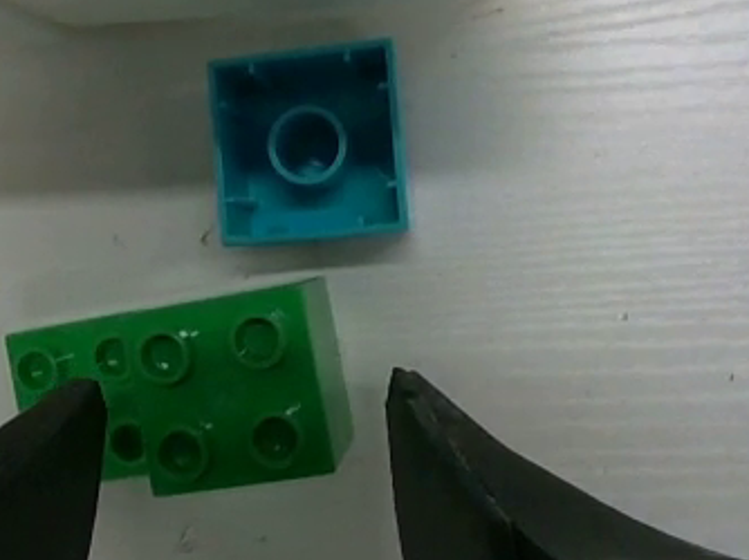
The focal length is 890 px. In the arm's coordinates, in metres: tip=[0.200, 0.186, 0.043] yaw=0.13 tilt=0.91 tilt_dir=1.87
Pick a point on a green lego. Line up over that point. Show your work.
Green lego: at (223, 390)
Going straight down, the gripper lands at: (244, 394)
Gap right in the picture ≈ -0.003 m
Gap up in the picture ≈ 0.001 m
Picture right, in the arm's axes = (cos(yaw), sin(yaw)) = (cos(0.13), sin(0.13)) = (0.992, 0.130)
Picture up, in the arm's axes = (-sin(yaw), cos(yaw)) = (-0.130, 0.992)
Move = gap right * picture right + gap up * picture up = -0.003 * (0.992, 0.130) + 0.001 * (-0.130, 0.992) = (-0.003, 0.001) m
Target = tip + move = (0.200, 0.186) + (-0.003, 0.001) = (0.197, 0.187) m
Length of the move = sqrt((-0.003)^2 + 0.001^2) = 0.003 m
Already lined up (within 0.02 m)? 0.003 < 0.02, so yes
